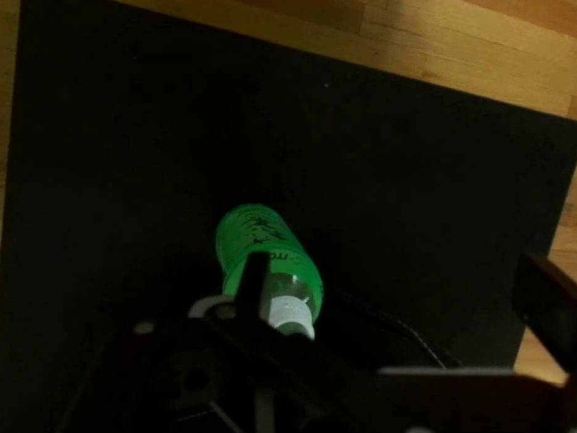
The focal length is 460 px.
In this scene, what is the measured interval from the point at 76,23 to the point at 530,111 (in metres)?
0.430

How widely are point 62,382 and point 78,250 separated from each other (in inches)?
5.23

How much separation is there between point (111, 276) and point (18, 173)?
0.116m

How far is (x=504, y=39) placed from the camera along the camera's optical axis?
0.905 m

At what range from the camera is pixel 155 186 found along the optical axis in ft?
1.358

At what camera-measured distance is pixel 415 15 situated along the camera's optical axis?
861 mm

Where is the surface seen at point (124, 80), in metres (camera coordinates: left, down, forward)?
(0.137, -0.114, 0.389)

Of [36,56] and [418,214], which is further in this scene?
[418,214]

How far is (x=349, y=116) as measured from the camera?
43.0cm

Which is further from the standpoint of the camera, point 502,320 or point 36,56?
point 502,320

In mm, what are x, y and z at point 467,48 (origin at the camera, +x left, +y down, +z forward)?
(-354, -332, 894)

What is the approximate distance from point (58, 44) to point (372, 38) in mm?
623

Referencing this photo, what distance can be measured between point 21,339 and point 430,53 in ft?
2.677

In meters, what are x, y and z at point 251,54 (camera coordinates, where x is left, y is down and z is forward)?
(0.032, -0.142, 0.402)

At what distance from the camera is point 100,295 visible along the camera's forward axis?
42.8 centimetres

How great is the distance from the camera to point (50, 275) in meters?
0.416

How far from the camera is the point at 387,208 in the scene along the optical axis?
0.459 metres

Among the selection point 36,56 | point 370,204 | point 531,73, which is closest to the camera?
point 36,56

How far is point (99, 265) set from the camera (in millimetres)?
422

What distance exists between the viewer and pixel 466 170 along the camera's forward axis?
0.463 meters

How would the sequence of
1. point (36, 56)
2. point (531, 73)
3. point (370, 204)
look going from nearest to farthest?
1. point (36, 56)
2. point (370, 204)
3. point (531, 73)

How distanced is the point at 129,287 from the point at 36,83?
7.49 inches
